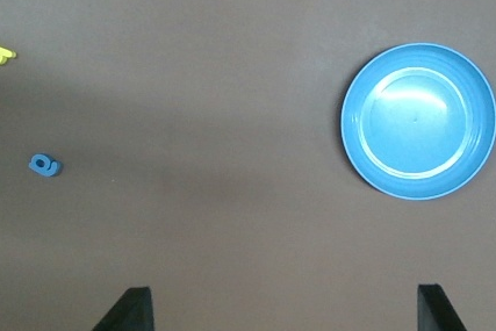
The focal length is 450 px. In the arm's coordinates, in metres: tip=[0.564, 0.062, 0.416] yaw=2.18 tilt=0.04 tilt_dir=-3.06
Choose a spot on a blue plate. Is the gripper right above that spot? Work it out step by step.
Blue plate: at (418, 121)
Spot straight below the gripper: (298, 147)
Offset right in the picture ≈ 0.155 m
Offset up in the picture ≈ 0.031 m
Picture right, in the arm's axes = (cos(yaw), sin(yaw)) = (cos(2.18), sin(2.18)) = (-0.572, 0.820)
Picture up, in the arm's axes = (-sin(yaw), cos(yaw)) = (-0.820, -0.572)
Move = offset right × picture right + offset up × picture up = 0.155 × (-0.572, 0.820) + 0.031 × (-0.820, -0.572) = (-0.114, 0.109) m
Target = tip + move = (0.564, 0.062) + (-0.114, 0.109) = (0.450, 0.171) m
Length of the move = √((-0.114)² + 0.109²) = 0.158 m
Lined up (within 0.02 m)? 0.158 ≥ 0.02, so no
